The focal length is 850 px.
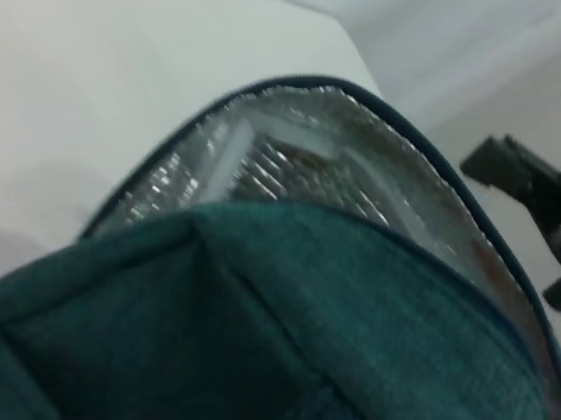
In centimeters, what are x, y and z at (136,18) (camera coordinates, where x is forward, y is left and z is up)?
(52.8, 9.0, 12.0)

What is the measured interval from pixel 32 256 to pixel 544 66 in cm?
134.1

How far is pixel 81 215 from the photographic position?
39.1 centimetres

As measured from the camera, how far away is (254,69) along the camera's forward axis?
0.643 metres

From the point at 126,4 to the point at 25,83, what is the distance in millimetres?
140

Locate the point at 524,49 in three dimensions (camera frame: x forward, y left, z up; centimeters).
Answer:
(138.3, -39.5, 26.1)

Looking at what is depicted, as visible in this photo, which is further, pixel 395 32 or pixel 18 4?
pixel 395 32

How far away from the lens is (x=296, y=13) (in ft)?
2.566

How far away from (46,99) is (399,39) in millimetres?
686

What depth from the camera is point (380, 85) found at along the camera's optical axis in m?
1.197

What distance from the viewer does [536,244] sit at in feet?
5.239

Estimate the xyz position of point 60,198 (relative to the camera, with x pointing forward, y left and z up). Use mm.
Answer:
(385, 100, 5)

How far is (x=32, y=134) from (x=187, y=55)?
19.1 cm

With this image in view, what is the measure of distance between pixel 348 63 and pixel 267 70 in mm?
198

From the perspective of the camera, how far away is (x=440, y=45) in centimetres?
113.5

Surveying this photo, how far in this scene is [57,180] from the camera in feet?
1.281

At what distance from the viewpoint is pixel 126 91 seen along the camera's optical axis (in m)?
0.476

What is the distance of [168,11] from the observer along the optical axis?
1.866 feet

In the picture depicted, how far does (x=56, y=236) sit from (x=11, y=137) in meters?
0.050

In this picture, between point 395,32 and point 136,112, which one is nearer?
point 136,112
